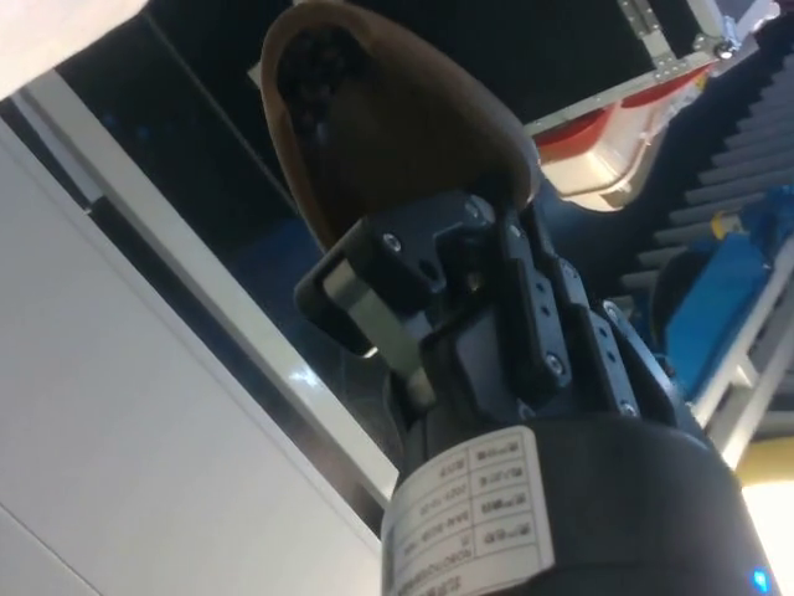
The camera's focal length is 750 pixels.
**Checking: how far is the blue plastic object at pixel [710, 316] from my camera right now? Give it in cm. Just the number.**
219.1

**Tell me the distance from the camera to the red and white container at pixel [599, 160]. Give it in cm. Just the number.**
186.8

